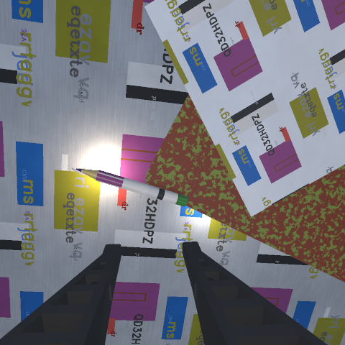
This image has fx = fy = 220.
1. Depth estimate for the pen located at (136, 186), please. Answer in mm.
About 193 millimetres
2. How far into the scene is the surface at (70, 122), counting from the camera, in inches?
About 7.1 inches
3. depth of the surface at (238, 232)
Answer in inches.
About 9.1 inches
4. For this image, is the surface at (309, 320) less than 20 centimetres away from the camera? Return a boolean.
False
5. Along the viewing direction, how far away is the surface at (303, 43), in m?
About 0.198 metres
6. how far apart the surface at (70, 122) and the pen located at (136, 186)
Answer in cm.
About 7.9 centimetres
